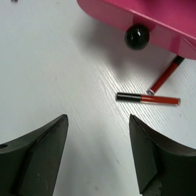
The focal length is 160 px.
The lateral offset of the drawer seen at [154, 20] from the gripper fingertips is 6 cm to the right.
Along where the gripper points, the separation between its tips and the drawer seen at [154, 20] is 10 cm.
